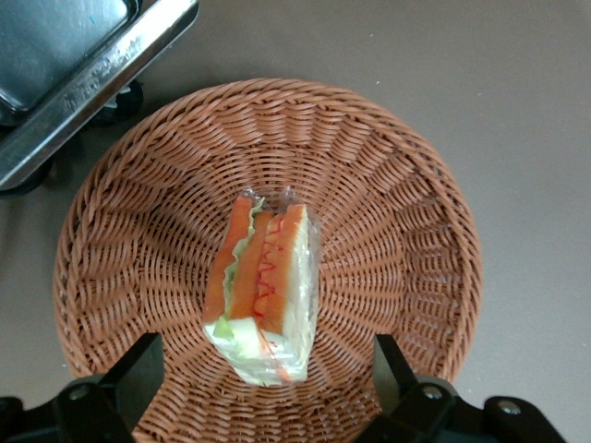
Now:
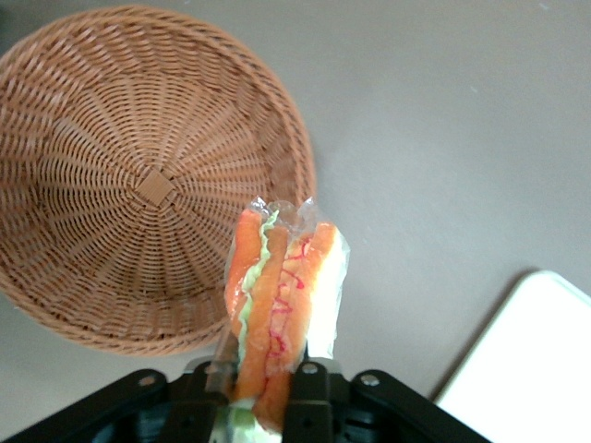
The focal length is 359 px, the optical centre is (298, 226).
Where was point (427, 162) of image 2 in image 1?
[561, 327]
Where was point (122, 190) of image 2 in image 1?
hidden
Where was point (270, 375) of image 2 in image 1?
moved
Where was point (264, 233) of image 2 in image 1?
moved
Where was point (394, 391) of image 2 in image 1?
on the gripper
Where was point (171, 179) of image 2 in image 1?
hidden
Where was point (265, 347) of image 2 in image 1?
moved
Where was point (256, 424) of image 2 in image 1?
moved
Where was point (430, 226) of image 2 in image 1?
[542, 394]
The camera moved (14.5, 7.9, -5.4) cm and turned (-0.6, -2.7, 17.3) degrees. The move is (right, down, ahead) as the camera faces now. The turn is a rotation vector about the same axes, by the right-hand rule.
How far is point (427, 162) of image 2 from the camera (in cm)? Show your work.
In image 1: (561, 327)
Lens distortion: small
Corrected for the turn = (561, 327) rotated by (0.6, 2.7, -17.3) degrees = (606, 239)
Shift in x = 606 − 427 = 179 px
Pixels from centre = 606 − 298 = 308 px
Depth = (focal length × move right − pixels from centre × move ahead) ÷ shift = (359 × 14.5 − 308 × (-5.4)) ÷ 179 = (5205.5 − (-1663.2)) ÷ 179 = 6868.7 ÷ 179 = 38.4 cm
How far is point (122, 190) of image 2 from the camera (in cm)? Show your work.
In image 1: hidden, so can't triangulate
Depth by eye ≈ 33.6 cm
